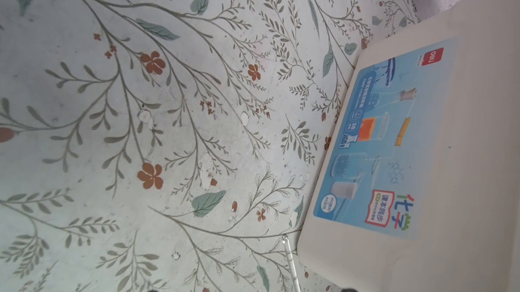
Sweeping your eyes across from the left edge, would the blue label near <375, 181> be seen before or after the midpoint? Answer: after
To tow the white bin near <455, 273> closer to the centre of the photo, which side of it should the rope be tied to, right or left? Answer: left
